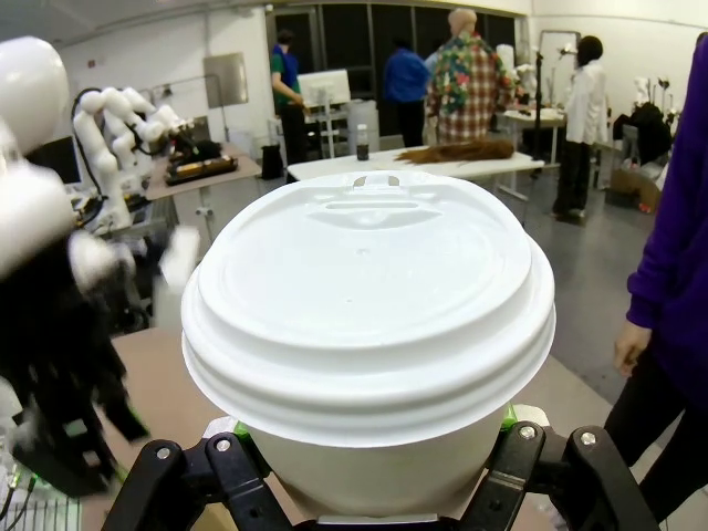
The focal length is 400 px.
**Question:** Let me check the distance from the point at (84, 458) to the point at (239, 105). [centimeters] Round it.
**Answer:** roughly 624 cm

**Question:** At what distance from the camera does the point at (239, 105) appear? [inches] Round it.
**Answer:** Depth: 220 in.

